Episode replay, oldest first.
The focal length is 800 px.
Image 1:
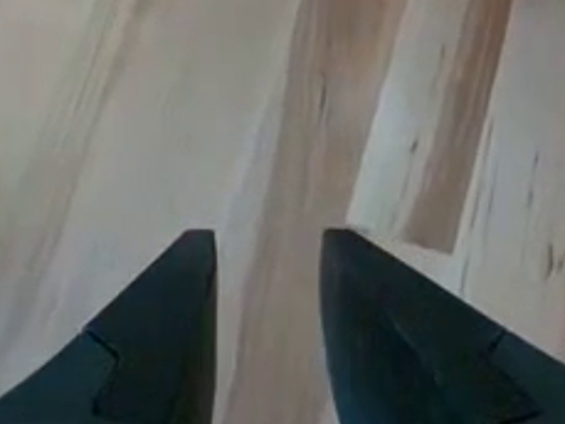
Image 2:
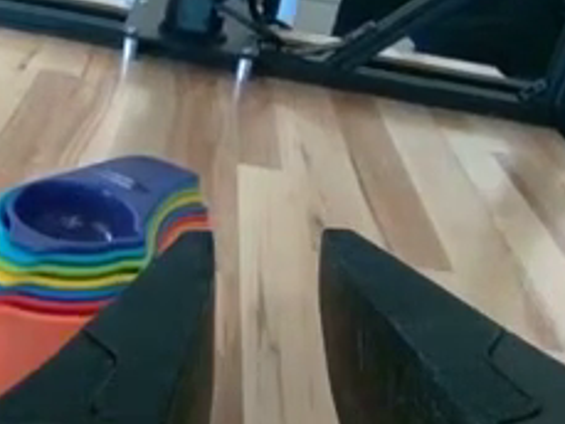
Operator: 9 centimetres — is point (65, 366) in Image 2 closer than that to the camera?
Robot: Yes.
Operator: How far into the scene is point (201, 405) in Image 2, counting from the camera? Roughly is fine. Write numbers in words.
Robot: Eight centimetres.
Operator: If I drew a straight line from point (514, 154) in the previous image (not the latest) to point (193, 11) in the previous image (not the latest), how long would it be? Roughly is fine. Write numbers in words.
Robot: Fifteen centimetres.
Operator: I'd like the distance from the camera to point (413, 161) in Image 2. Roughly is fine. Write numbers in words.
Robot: Sixty-five centimetres.
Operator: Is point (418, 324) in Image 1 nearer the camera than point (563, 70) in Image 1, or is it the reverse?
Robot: Point (418, 324) in Image 1.
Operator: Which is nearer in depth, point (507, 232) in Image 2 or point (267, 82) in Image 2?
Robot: Point (507, 232) in Image 2.
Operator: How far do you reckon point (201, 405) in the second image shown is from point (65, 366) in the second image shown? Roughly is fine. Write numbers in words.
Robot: Two centimetres.
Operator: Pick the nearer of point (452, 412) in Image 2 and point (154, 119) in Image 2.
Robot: Point (452, 412) in Image 2.
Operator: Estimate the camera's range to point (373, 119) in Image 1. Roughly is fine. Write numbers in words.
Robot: Thirty-four centimetres.
